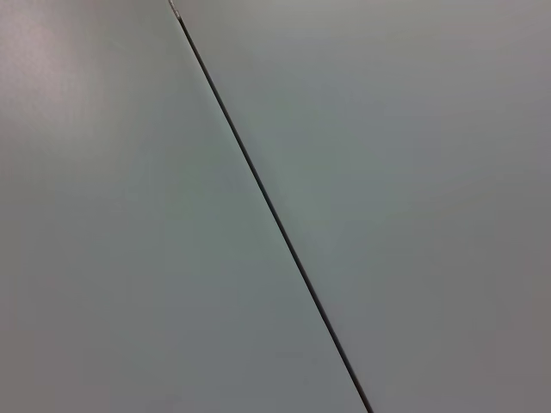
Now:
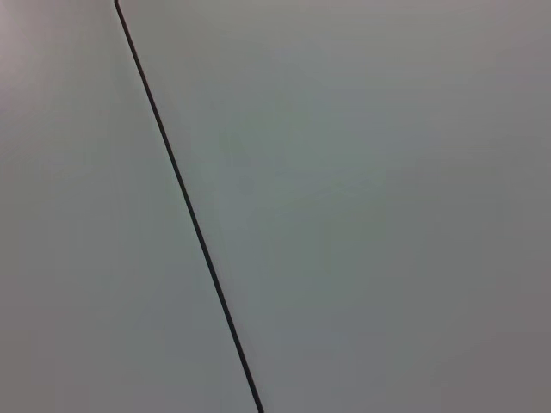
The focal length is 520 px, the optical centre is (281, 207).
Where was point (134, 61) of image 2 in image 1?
[220, 106]
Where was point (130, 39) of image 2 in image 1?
[214, 86]
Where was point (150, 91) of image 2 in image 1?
[237, 132]
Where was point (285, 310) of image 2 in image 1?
[394, 334]
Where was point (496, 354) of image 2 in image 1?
out of view
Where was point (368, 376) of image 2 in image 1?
[490, 398]
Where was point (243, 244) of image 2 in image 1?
[343, 271]
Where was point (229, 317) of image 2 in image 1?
[338, 345]
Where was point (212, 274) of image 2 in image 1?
[316, 303]
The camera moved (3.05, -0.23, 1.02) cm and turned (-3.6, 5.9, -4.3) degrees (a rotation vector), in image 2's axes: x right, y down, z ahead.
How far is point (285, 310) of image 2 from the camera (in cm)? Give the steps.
In image 1: (394, 334)
Lens distortion: small
Without the rotation = (394, 334) rotated by (3.6, -5.9, 4.3) degrees = (330, 304)
Parallax in x = 330 − 285 = 45 px
Pixels from centre = 330 − 281 = 49 px
Depth = (focal length × move right − pixels from centre × move ahead) / parallax = (520 × 3.05 − 49 × 1.02) / 45 = (1586 − 49.98) / 45 = 1536.02 / 45 = 34.1 cm
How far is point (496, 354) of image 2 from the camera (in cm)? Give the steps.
In image 1: out of view, so can't triangulate
Depth by eye ≈ 33.2 cm
